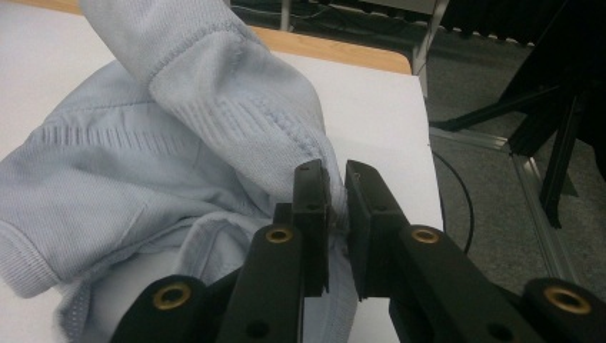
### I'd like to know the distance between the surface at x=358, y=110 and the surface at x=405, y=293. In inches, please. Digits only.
10.8

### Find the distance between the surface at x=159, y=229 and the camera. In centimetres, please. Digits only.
17.6

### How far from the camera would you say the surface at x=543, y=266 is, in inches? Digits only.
37.4

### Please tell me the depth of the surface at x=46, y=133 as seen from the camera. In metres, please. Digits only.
0.182

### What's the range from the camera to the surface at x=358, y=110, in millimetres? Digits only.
326

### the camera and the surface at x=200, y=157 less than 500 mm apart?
Yes.

